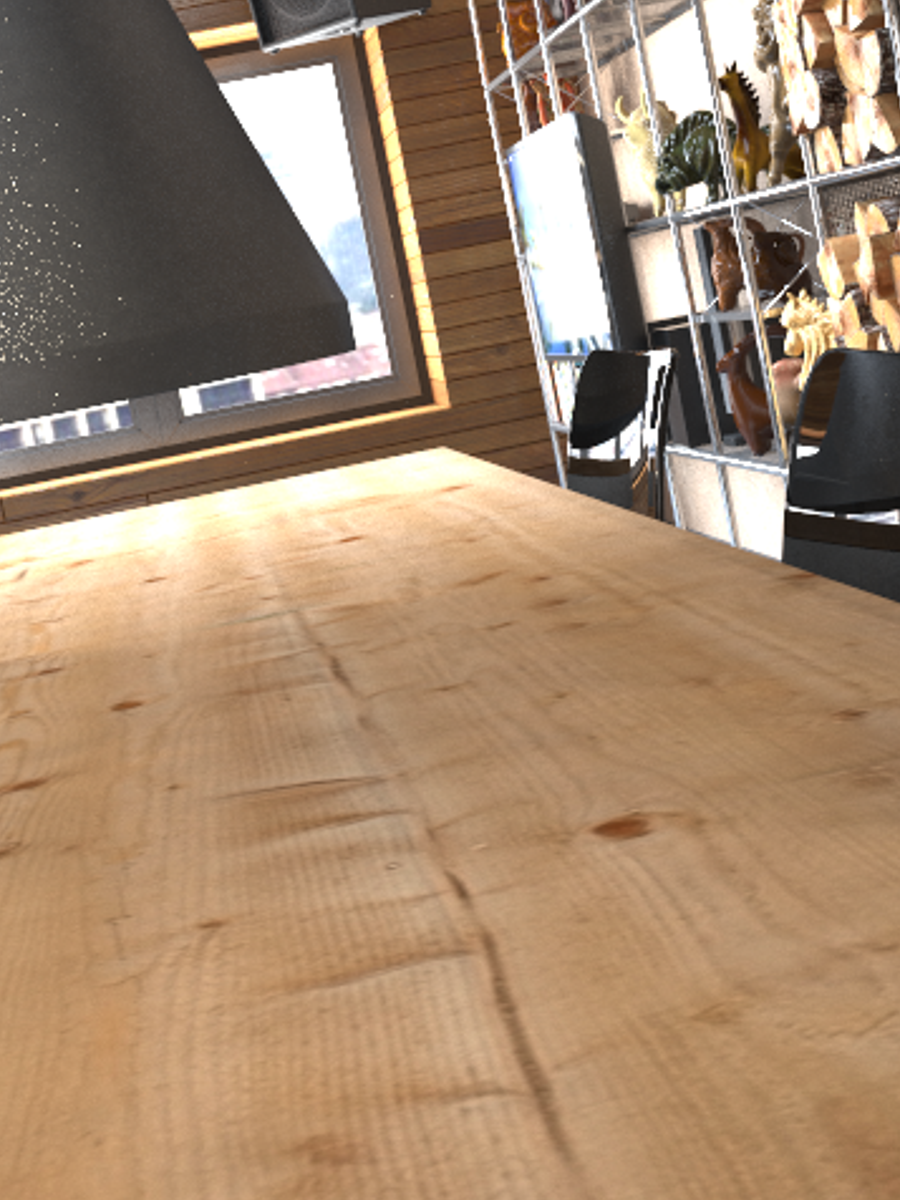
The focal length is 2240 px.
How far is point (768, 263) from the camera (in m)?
5.03
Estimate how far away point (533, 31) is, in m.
6.96
